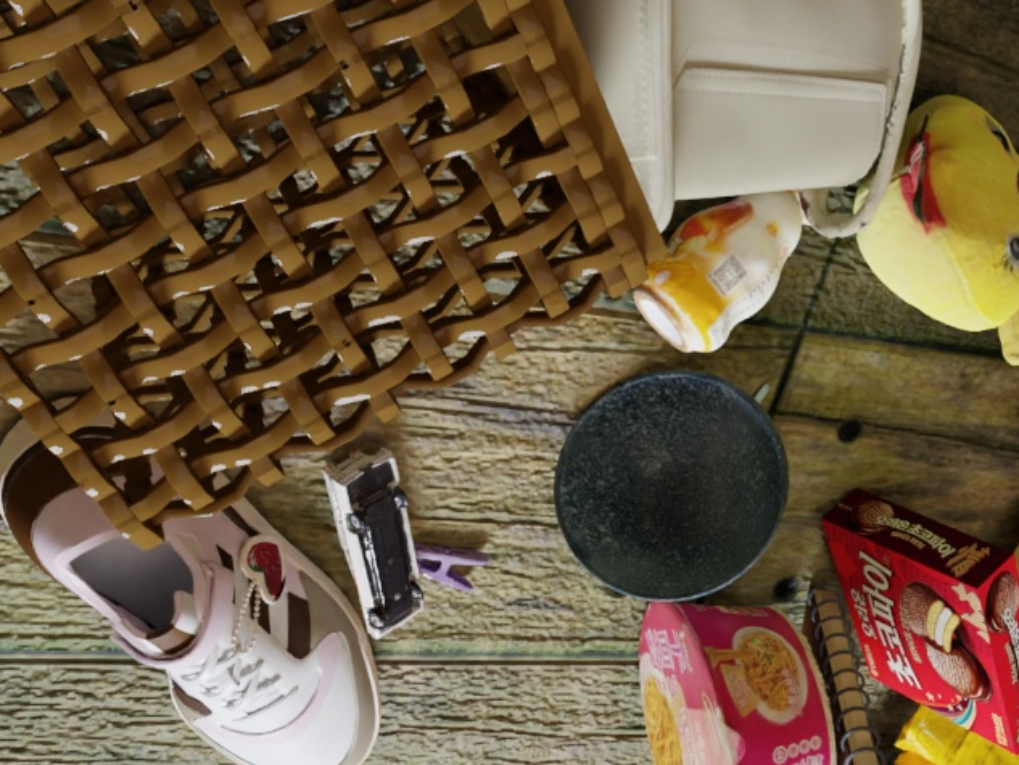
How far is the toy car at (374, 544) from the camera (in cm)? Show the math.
Edge pixels: (358, 451), (398, 626)
Physical size: about 10.1 cm
Size in the image = sqrt((398 - 358)^2 + (626 - 451)^2) = 180 px
Focal length: about 1480 px
Distance from the camera = focal length * physical size / size in the image = 1480 * 10.1 / 180 = 83.0 cm
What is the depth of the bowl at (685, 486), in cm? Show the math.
Edge pixels: (553, 486), (788, 486)
Physical size: about 13.8 cm
Size in the image = 788 - 553 = 235 px
Distance from the camera = focal length * physical size / size in the image = 1480 * 13.8 / 235 = 86.9 cm
